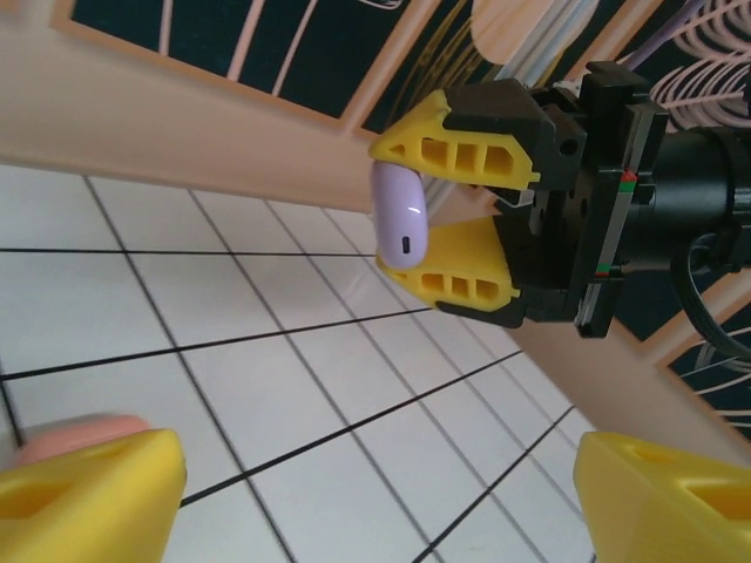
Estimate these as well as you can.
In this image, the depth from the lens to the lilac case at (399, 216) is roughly 17.8 cm.
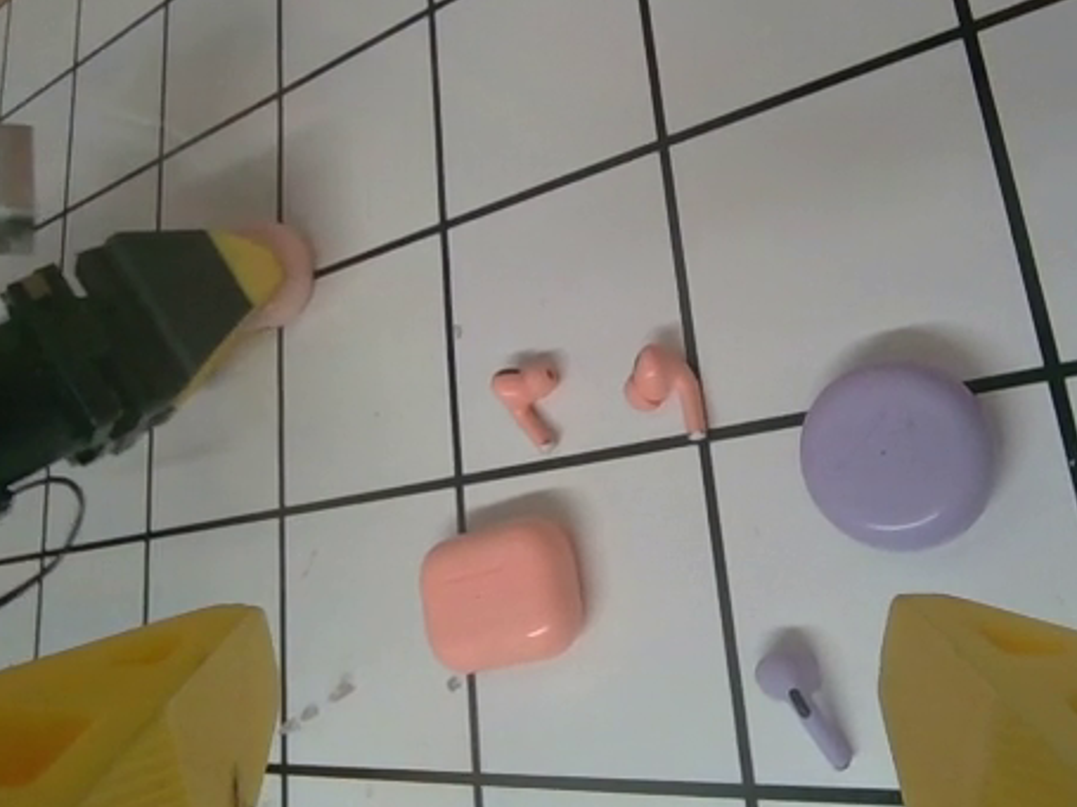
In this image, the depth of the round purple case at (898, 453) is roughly 23.7 cm.
